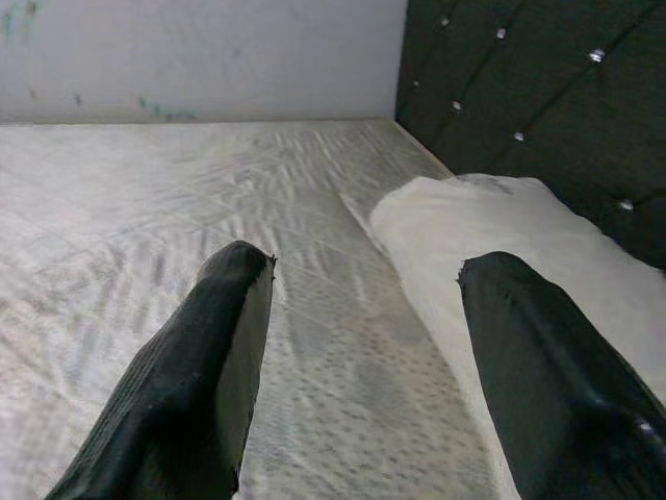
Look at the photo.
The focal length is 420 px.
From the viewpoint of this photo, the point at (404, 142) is 1339 mm away.
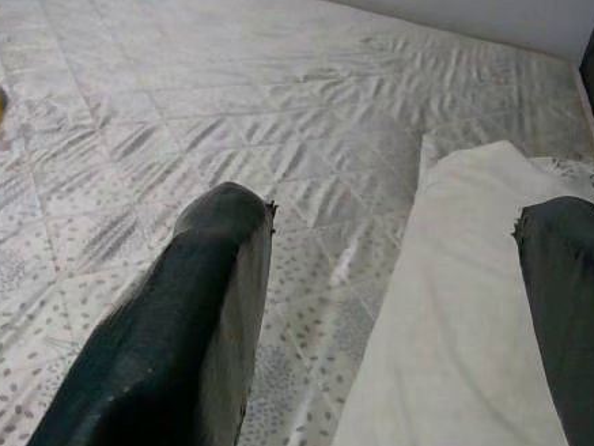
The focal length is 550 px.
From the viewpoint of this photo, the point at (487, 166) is 662 mm away.
